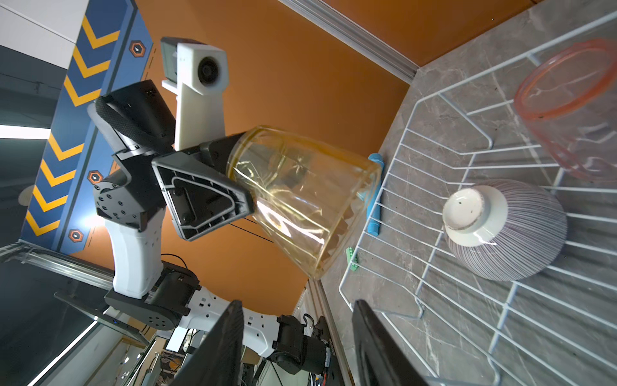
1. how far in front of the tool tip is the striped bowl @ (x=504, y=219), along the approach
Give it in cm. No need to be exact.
The striped bowl @ (x=504, y=219): 11 centimetres.
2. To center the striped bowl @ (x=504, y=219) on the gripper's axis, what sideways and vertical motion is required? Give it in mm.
Go 204 millimetres right and 36 millimetres down.
